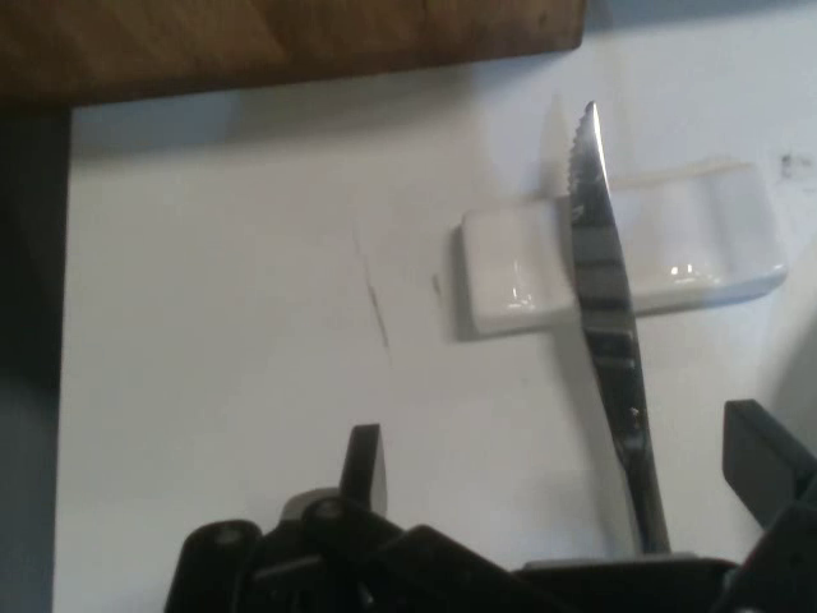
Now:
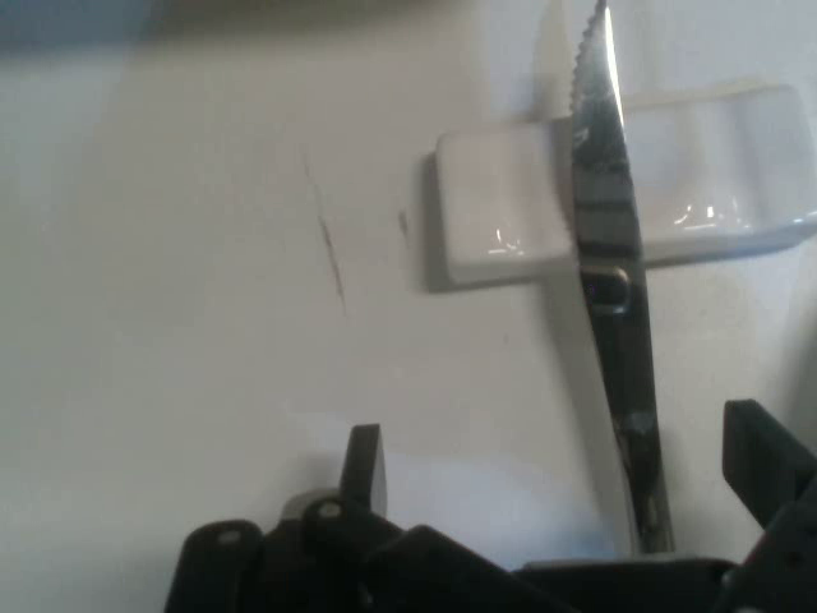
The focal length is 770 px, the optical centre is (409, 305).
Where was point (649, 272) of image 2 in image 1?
[640, 320]
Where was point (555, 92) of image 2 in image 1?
[558, 176]
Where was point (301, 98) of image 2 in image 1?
[351, 186]
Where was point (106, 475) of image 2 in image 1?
[196, 500]
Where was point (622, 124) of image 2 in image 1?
[610, 200]
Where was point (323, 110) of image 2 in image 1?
[368, 195]
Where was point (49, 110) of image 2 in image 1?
[147, 202]
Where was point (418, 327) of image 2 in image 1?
[450, 370]
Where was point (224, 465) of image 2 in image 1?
[292, 489]
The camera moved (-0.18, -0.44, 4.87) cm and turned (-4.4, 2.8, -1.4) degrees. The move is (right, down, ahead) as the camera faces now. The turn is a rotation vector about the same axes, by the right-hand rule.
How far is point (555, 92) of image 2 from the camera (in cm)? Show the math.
Same point in image 1: (558, 176)
Lens distortion: small
With the camera's turn undone = (558, 176) rotated by (4.4, -2.8, 1.4) degrees = (525, 119)
Parallax in x = 525 - 555 = -30 px
Pixels from centre = 525 - 409 = 116 px
Depth = (focal length * move right - pixels from centre * move ahead) / parallax = (770 * (-0.18) - 116 * 4.87) / (-30) = (-138.6 - 564.92) / (-30) = -703.52 / (-30) = 23.5 cm
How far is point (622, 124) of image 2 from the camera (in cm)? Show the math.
Same point in image 1: (610, 200)
Lens distortion: small
With the camera's turn undone = (610, 200) rotated by (4.4, -2.8, 1.4) degrees = (576, 145)
Parallax in x = 576 - 622 = -46 px
Pixels from centre = 576 - 409 = 167 px
Depth = (focal length * move right - pixels from centre * move ahead) / parallax = (770 * (-0.18) - 167 * 4.87) / (-46) = (-138.6 - 813.29) / (-46) = -951.89 / (-46) = 20.7 cm
